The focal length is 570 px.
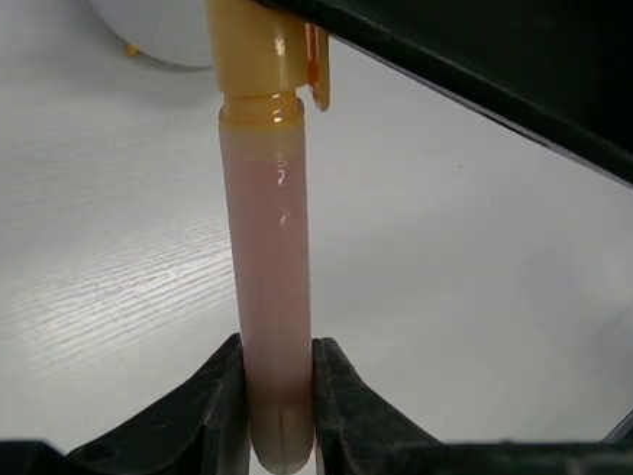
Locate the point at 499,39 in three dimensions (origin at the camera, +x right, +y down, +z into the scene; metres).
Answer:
(0.025, -0.027, 0.080)

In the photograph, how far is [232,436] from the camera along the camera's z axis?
0.261ft

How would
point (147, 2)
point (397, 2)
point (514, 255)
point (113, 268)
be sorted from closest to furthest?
point (397, 2) < point (113, 268) < point (147, 2) < point (514, 255)

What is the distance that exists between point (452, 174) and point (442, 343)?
0.179 m

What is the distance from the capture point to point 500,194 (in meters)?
0.572

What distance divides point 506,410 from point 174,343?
0.897ft

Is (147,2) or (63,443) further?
(147,2)

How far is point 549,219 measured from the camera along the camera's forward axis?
1.934 ft

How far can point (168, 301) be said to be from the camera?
0.372 m

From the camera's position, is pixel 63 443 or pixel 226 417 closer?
pixel 226 417

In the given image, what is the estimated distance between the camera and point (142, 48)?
433mm

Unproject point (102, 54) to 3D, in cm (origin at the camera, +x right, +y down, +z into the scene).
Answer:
(-16.4, -13.9, 44.0)

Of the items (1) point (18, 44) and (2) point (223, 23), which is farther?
(1) point (18, 44)

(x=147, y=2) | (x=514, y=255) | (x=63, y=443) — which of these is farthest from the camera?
(x=514, y=255)

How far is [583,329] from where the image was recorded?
21.17 inches

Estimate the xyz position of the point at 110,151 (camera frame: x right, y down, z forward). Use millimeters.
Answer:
(-146, -61, 405)

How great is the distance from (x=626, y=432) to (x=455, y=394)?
0.189 m

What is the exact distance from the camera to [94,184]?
0.388 m

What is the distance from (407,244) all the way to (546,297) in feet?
0.511

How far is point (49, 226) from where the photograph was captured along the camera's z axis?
1.182 ft

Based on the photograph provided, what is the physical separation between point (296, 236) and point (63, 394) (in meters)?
0.279

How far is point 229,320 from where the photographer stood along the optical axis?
0.385 metres

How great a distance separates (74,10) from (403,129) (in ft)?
0.981
